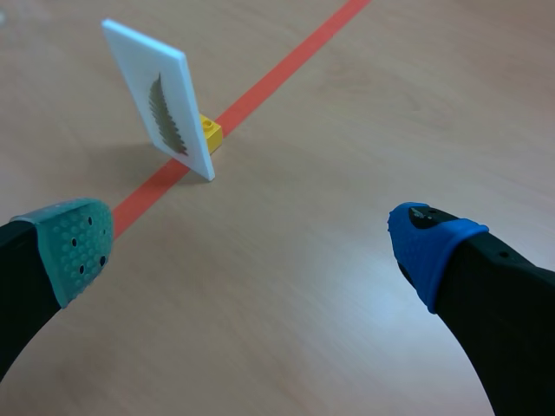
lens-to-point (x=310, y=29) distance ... 0.369 m
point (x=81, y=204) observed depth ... 0.101 m
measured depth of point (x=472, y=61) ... 0.345 m
